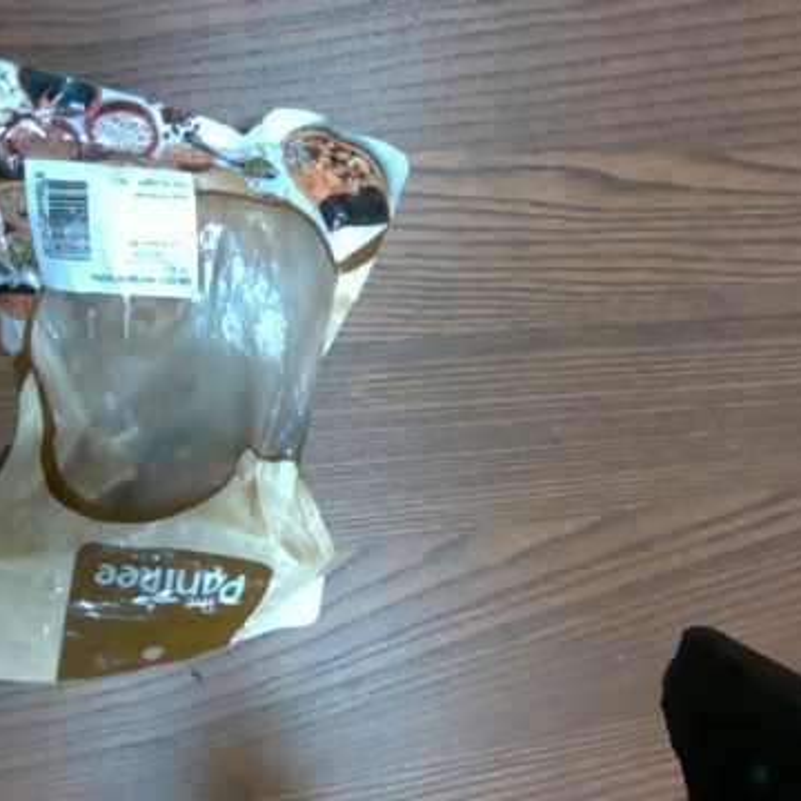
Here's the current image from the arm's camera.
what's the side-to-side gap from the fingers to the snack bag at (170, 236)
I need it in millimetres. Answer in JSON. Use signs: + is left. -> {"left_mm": 45}
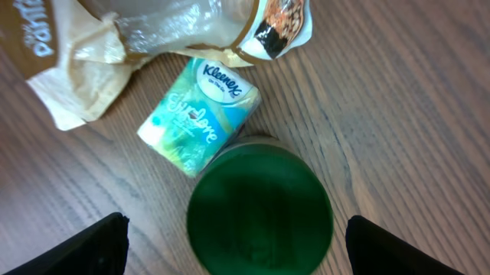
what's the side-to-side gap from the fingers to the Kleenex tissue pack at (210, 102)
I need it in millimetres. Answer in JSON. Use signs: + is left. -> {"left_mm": 22}
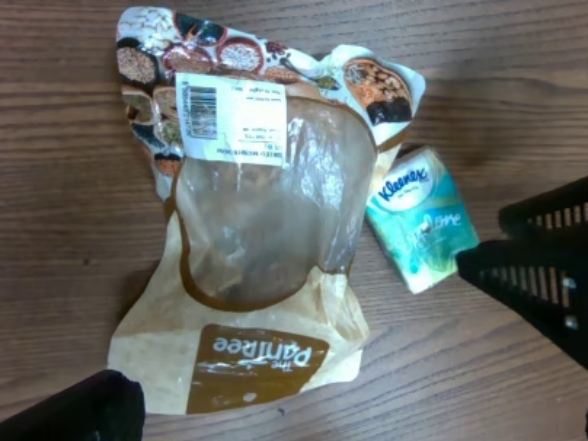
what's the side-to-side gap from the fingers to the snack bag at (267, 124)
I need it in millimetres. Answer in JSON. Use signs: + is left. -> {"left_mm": 44}
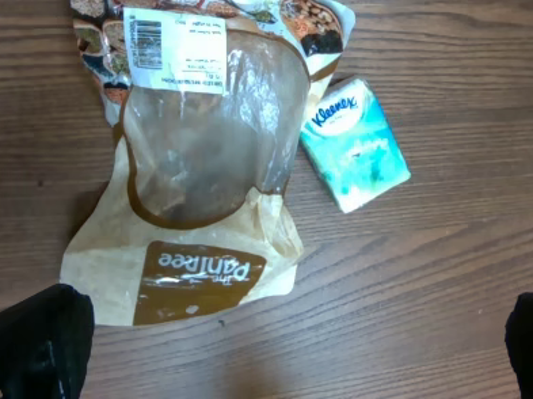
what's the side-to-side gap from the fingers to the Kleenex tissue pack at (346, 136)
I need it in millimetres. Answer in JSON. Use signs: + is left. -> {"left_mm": -31}
